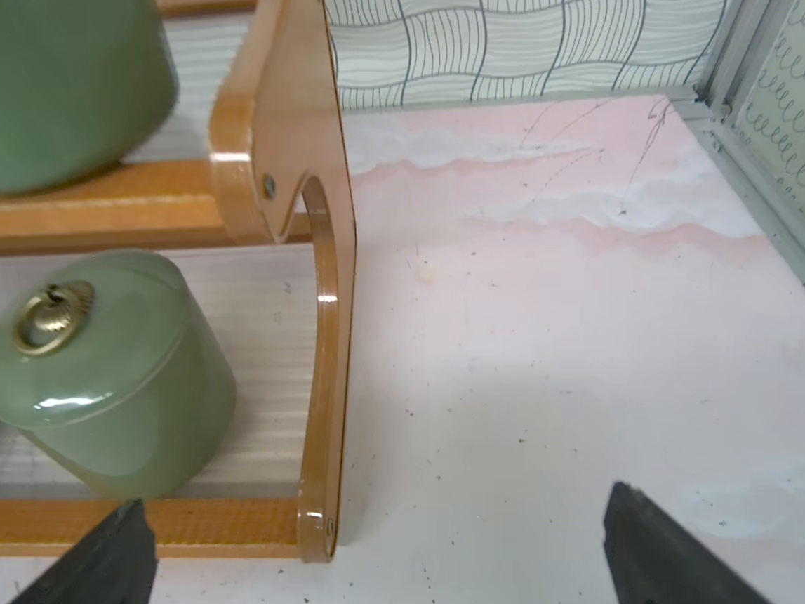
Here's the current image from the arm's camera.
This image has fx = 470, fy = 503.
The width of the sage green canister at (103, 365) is 3.7 in.
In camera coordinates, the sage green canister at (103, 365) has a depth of 6.2 in.
